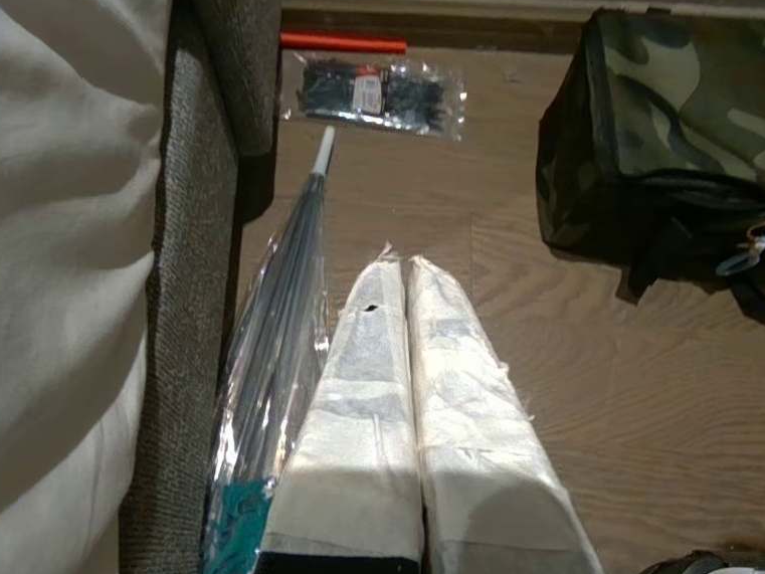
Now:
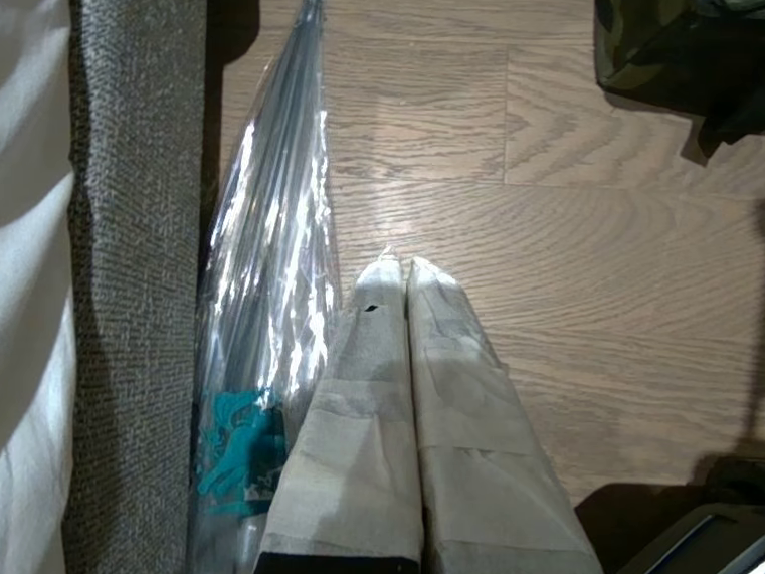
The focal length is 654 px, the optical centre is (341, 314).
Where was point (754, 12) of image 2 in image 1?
[644, 179]
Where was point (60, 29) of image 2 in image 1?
[157, 160]
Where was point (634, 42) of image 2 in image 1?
[565, 207]
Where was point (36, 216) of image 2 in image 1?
[134, 270]
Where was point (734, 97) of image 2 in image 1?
[650, 249]
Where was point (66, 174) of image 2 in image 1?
[149, 252]
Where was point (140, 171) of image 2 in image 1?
[190, 270]
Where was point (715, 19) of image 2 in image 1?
[616, 184]
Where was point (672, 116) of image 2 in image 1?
[605, 266]
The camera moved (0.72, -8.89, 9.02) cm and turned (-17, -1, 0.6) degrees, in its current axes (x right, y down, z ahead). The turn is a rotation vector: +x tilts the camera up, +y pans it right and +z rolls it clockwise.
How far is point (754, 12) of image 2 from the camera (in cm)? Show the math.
In image 1: (644, 179)
Lens distortion: small
Corrected for the turn = (644, 179) rotated by (17, 1, -0.6) degrees = (692, -50)
Shift in x = 692 - 754 = -62 px
Pixels from centre = 692 - 341 = 351 px
Depth = (focal length * move right - pixels from centre * move ahead) / shift = (654 * 0.72 - 351 * 9.02) / (-62) = (470.88 - 3166.02) / (-62) = -2695.14 / (-62) = 43.5 cm
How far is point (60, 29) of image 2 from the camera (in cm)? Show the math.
In image 1: (157, 160)
Lens distortion: small
Corrected for the turn = (157, 160) rotated by (17, 1, -0.6) degrees = (144, -64)
Shift in y = -64 - 29 = -93 px
Pixels from centre = -64 - 314 = -378 px
Depth = (focal length * move down - pixels from centre * move ahead) / shift = (654 * (-8.89) - (-378) * 9.02) / (-93) = (-5814.06 - (-3409.56)) / (-93) = -2404.5 / (-93) = 25.9 cm
